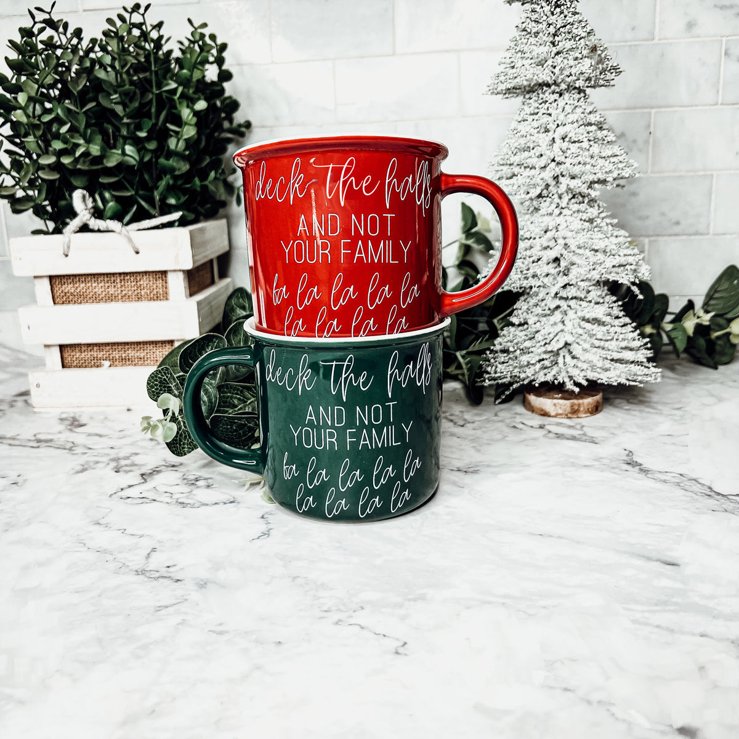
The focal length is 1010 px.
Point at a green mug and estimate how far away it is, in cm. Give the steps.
Pixel: (336, 420)
Endpoints: (183, 400), (438, 433)
Size in pixels = √((438 − 183)² + (433 − 400)²) = 257 px
Actual size ≈ 11.7 cm
Depth = focal length × actual size / size in pixels = 1010 × 11.7 / 257 = 46.0 cm
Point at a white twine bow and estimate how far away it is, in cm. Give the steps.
Pixel: (104, 224)
Endpoints: (74, 219), (178, 217)
Size in pixels = √((178 − 74)² + (219 − 217)²) = 104 px
Actual size ≈ 6.3 cm
Depth = focal length × actual size / size in pixels = 1010 × 6.3 / 104 = 61.2 cm
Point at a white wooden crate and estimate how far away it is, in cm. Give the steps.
Pixel: (121, 313)
Endpoints: (30, 374), (228, 239)
Size in pixels = √((228 − 30)² + (374 − 239)²) = 240 px
Actual size ≈ 14.6 cm
Depth = focal length × actual size / size in pixels = 1010 × 14.6 / 240 = 61.4 cm
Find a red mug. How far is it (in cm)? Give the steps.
Pixel: (355, 236)
Endpoints: (247, 226), (515, 247)
Size in pixels = √((515 − 247)² + (247 − 226)²) = 269 px
Actual size ≈ 11.8 cm
Depth = focal length × actual size / size in pixels = 1010 × 11.8 / 269 = 44.3 cm
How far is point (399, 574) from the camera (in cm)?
42.8
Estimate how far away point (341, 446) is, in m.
0.45
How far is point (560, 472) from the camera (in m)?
0.52
